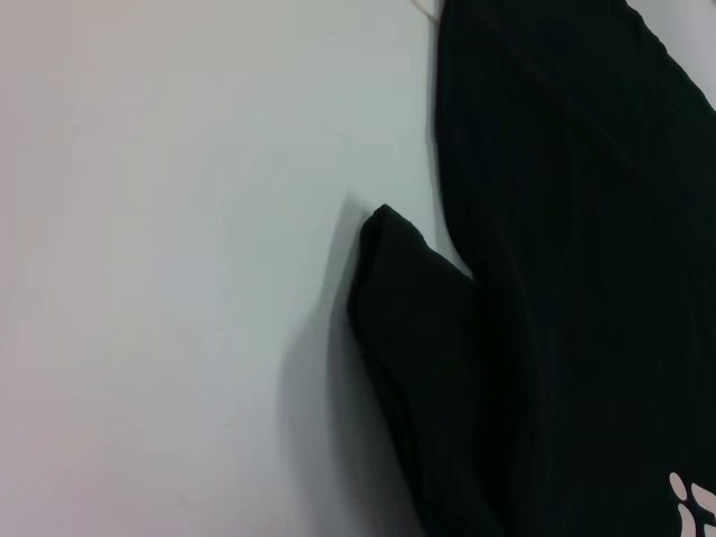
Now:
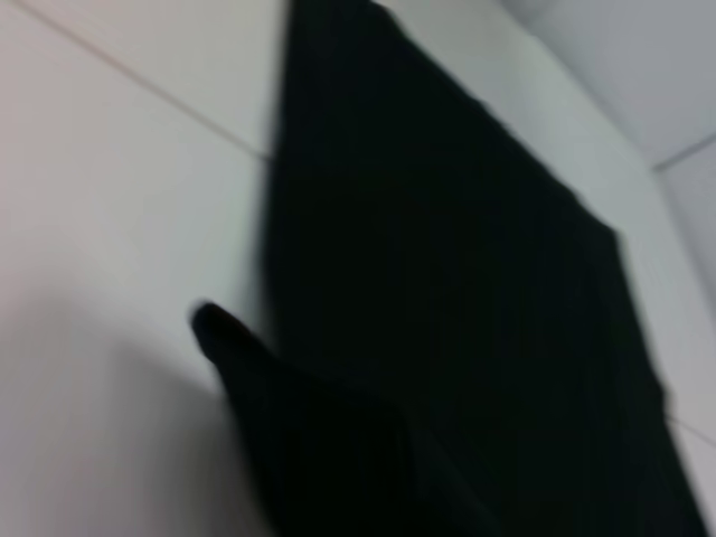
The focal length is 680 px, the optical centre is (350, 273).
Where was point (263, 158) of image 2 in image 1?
[433, 21]
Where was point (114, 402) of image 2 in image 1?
[308, 229]
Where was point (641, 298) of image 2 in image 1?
out of view
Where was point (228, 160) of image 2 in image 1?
[404, 18]
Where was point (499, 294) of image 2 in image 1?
[659, 209]
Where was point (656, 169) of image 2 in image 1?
out of view
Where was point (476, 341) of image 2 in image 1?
[638, 250]
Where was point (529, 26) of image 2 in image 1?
out of view
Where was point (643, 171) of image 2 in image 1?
out of view
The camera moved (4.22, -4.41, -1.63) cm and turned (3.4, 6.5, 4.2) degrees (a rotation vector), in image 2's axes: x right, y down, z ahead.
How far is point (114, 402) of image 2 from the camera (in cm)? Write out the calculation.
In image 1: (308, 229)
Lens distortion: small
Corrected for the turn = (308, 229) rotated by (-3.4, -6.5, -4.2) degrees = (228, 275)
Disparity in y = 275 - 402 = -127 px
Pixels from centre = 275 - 273 = 2 px
Depth = (focal length * move down - pixels from centre * move ahead) / disparity = (680 * (-4.41) - 2 * (-1.63)) / (-127) = (-2998.8 - (-3.26)) / (-127) = -2995.54 / (-127) = 23.6 cm
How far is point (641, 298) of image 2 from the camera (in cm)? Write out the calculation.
In image 1: out of view, so can't triangulate
Estimated depth ~ 77.2 cm
